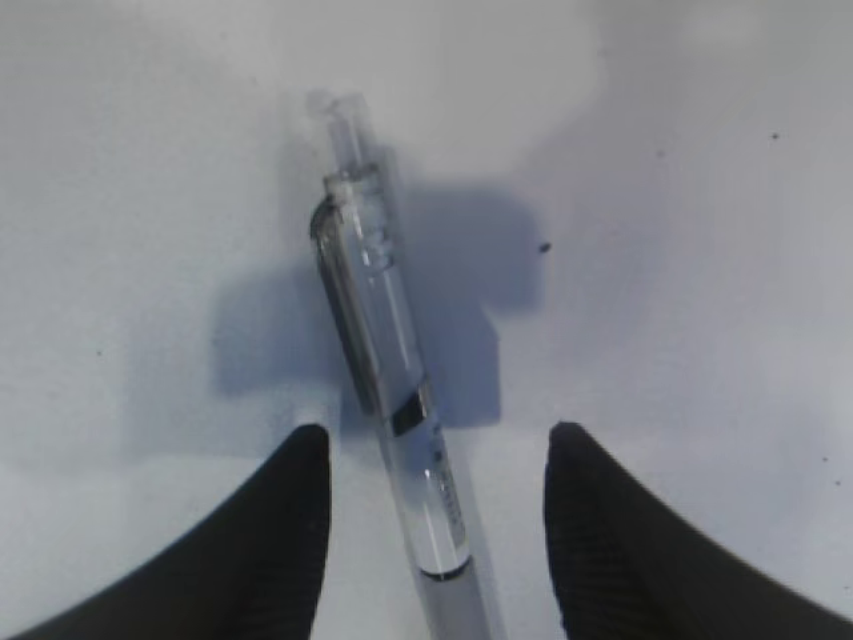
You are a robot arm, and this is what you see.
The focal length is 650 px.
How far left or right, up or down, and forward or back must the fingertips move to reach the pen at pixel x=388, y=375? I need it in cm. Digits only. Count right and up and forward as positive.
-1.0, 1.4, 1.1
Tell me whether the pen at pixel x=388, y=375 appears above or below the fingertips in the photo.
above
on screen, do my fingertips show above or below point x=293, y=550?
above
